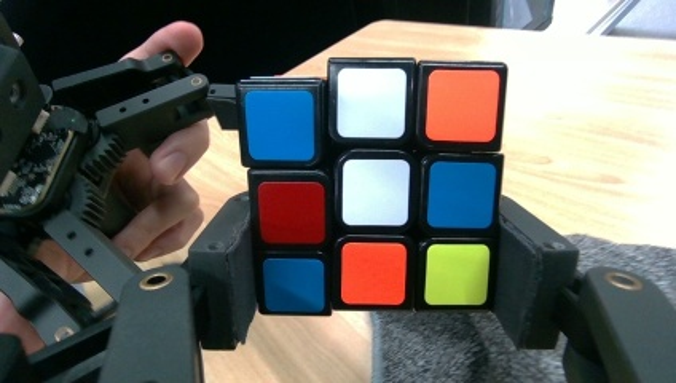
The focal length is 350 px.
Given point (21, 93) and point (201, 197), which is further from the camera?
point (201, 197)

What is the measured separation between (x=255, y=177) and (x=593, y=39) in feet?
1.66

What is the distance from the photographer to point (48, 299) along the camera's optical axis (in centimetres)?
11.2

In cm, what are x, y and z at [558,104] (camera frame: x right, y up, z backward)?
(22.0, 8.6, -34.1)

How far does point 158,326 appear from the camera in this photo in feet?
0.17

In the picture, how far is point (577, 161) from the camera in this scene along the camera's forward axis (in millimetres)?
282

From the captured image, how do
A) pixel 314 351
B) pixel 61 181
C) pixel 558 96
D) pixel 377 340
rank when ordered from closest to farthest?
pixel 61 181
pixel 377 340
pixel 314 351
pixel 558 96

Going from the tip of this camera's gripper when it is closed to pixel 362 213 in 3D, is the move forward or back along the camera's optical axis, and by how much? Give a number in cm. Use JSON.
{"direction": "back", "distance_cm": 3.2}

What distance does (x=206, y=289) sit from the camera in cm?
6.9

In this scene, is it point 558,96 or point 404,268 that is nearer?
point 404,268

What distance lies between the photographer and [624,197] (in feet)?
0.81

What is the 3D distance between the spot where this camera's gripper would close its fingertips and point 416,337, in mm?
111

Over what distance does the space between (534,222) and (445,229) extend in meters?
0.02

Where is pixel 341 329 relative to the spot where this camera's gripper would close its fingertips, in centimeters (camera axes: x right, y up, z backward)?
(-0.6, -8.4, -11.4)

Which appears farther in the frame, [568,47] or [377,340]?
[568,47]

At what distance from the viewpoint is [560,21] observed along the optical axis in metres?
1.82

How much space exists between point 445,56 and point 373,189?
18.25 inches

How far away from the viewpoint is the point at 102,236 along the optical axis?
128 millimetres

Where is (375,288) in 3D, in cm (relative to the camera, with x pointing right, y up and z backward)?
(0.9, -2.3, -8.3)

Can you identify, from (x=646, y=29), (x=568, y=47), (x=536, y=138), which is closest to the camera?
(x=536, y=138)

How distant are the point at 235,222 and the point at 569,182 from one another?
10.97 inches

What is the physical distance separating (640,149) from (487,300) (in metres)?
0.29

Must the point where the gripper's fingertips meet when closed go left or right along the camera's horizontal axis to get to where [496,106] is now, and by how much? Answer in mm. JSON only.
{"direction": "right", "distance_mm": 26}

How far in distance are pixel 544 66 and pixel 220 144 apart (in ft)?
1.32

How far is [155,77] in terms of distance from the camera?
0.566 ft

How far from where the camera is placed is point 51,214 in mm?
129

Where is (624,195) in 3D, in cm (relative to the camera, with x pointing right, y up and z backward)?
(20.8, -0.3, -24.9)
